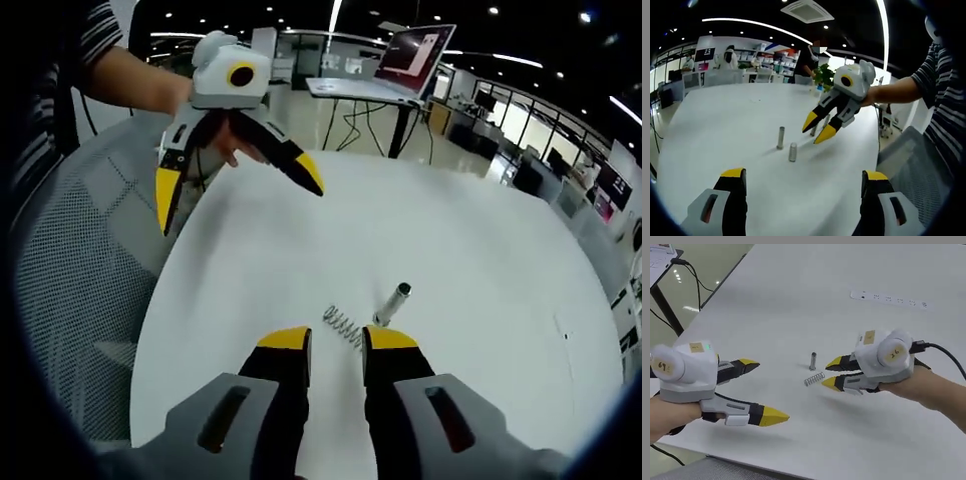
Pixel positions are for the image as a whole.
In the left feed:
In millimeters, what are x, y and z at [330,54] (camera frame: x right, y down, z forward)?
(31, -4408, 3725)

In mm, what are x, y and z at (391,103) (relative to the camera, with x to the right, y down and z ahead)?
(140, -298, 394)

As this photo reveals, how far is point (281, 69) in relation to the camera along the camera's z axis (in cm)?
399.5

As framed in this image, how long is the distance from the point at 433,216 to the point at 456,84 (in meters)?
6.05

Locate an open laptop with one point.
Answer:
(406, 55)

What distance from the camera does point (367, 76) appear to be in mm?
3913

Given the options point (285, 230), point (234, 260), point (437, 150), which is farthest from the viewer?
point (437, 150)

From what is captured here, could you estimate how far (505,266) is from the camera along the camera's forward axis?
255mm

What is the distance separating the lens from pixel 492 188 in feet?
1.58

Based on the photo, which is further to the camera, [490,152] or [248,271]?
[490,152]

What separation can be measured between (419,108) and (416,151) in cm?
288.8

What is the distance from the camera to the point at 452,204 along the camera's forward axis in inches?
14.17

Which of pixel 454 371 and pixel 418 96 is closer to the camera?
pixel 454 371

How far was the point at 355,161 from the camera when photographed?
428mm

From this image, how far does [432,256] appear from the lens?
0.25 metres

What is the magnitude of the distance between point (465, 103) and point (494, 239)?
5239 millimetres

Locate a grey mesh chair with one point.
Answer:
(81, 281)

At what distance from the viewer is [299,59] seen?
386.3cm

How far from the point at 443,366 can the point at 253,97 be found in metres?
0.32
